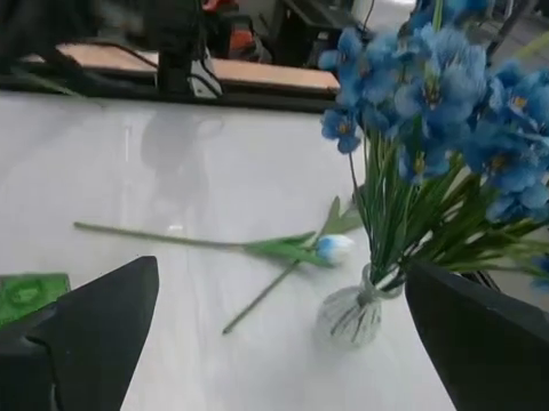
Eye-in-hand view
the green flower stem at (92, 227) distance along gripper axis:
0.294 m.
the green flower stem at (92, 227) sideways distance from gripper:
Left 0.194 m.
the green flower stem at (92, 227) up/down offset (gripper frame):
Down 0.117 m.
